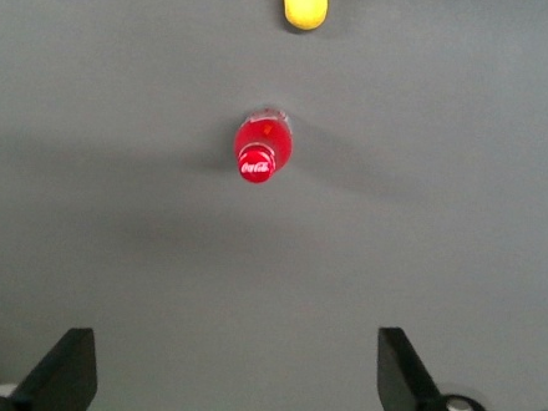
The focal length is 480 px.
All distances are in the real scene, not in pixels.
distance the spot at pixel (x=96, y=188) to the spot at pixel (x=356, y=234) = 12 inches
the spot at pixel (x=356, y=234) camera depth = 22 inches
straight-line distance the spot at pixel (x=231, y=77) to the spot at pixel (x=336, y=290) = 11 inches
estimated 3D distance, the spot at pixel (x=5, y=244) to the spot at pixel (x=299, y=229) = 14 inches
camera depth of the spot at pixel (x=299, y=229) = 22 inches
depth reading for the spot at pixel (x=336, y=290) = 23 inches
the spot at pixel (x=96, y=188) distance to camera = 22 inches
